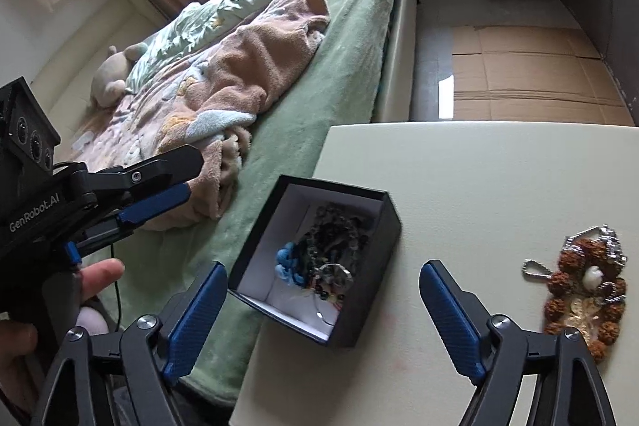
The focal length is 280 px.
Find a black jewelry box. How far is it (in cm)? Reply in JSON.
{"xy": [286, 218], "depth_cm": 26.2}
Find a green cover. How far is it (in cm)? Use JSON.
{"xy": [336, 90], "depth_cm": 39.4}
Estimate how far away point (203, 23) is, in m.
0.89
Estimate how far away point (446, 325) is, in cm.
8.3
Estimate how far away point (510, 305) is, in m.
0.16
